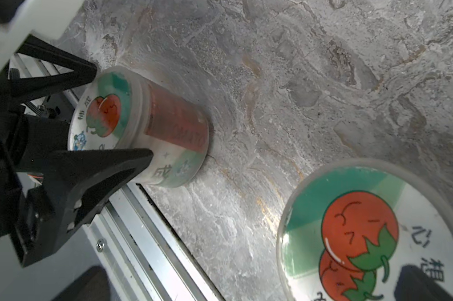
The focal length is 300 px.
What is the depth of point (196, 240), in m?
0.276
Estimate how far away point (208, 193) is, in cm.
27.9
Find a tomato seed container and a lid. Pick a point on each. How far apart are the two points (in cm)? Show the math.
Tomato seed container: at (128, 113), depth: about 21.0 cm
Lid: at (363, 224), depth: about 13.4 cm
Difference in the image plane: about 14.5 cm
Depth difference = 21.0 - 13.4 = 7.6 cm
Straight-line distance = sqrt(difference in the image plane^2 + depth difference^2) = sqrt(14.5^2 + 7.6^2) = 16.4 cm
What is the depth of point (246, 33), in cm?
29.3
